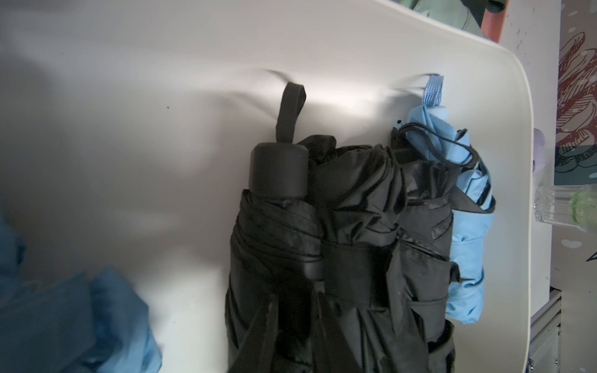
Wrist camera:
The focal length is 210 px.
To line the gripper up with the black umbrella seen at (277,210), it should move 0.007 m left and 0.037 m up.
The black umbrella seen at (277,210) has a depth from the camera of 0.091 m.
